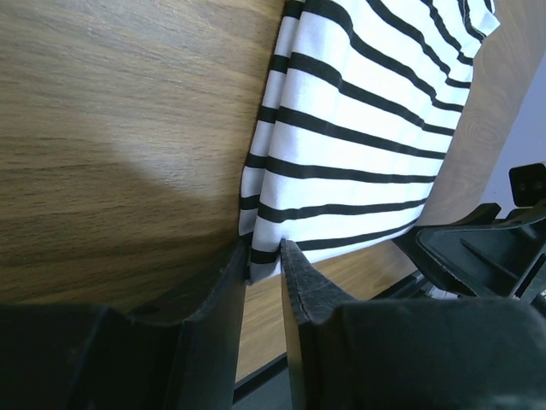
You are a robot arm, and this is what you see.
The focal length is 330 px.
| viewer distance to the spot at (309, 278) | 97 mm |
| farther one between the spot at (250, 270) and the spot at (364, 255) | the spot at (364, 255) |
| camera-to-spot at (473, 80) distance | 320 mm |
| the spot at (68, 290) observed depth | 100 mm |
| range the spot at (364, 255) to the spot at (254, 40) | 205 mm |
